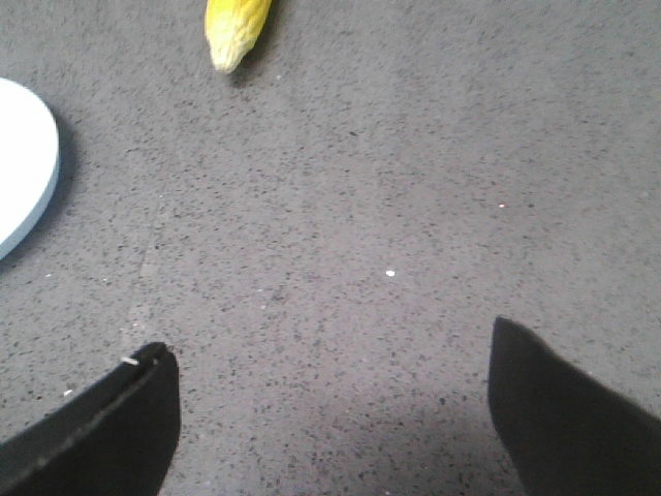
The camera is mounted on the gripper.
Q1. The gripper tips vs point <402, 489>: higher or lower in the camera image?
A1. The gripper tips are higher in the camera image.

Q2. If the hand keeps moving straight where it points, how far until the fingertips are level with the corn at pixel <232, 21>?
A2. 29.8 cm or so.

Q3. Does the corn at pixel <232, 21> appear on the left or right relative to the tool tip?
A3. The corn at pixel <232, 21>? left.

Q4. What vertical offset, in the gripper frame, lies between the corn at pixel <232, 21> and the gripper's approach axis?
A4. Jog 8.6 cm up.

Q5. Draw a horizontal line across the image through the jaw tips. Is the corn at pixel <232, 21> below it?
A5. No.

